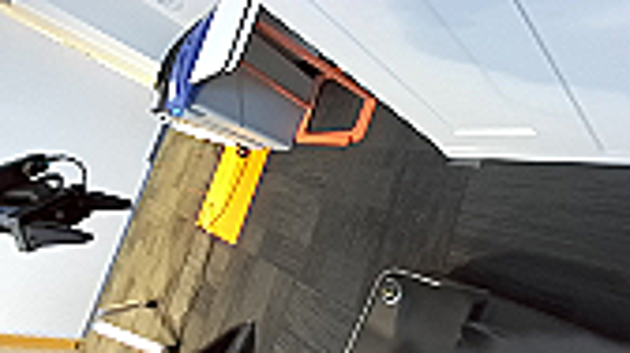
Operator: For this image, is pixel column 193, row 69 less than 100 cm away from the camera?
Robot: no
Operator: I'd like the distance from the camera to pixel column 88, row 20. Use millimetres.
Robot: Its depth is about 1558 mm.
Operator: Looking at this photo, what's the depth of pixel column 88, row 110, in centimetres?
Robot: The camera is 180.8 cm from pixel column 88, row 110.
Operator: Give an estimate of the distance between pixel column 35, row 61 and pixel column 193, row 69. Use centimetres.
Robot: Somewhere around 90.7 cm.
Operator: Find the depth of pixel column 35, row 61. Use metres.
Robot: Around 1.661 m.
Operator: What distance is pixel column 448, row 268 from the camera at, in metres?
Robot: 0.997 m from the camera.
